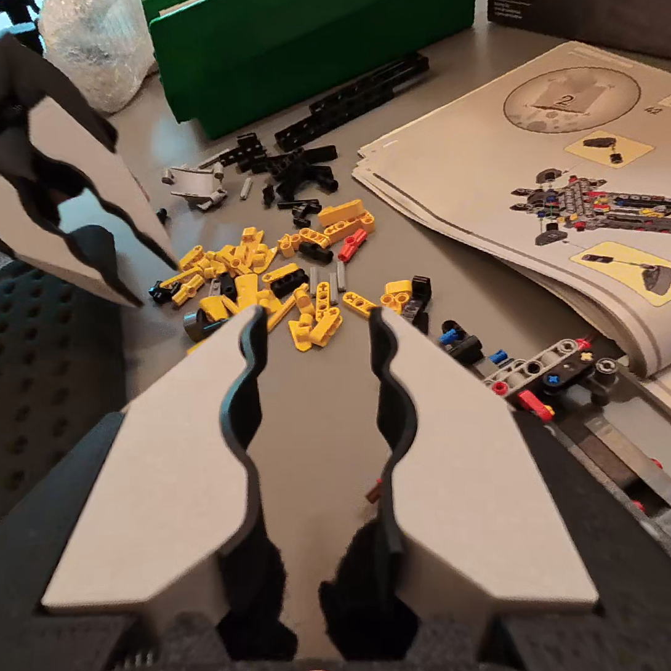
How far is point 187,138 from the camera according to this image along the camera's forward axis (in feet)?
1.590

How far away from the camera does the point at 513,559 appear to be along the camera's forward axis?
6.6 cm

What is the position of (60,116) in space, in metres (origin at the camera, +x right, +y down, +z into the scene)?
(-0.141, -0.111, 0.258)

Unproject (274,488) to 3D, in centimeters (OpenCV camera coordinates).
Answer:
(-2.8, 7.1, 22.2)

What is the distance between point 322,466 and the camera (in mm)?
223

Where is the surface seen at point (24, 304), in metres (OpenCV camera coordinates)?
(-0.210, -0.020, 0.332)

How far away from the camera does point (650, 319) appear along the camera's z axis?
0.650 ft

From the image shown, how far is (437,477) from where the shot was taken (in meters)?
0.079

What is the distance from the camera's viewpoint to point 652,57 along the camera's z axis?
365 mm

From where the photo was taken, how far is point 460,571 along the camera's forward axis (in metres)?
0.064

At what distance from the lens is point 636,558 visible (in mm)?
67

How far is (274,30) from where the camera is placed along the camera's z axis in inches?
16.28
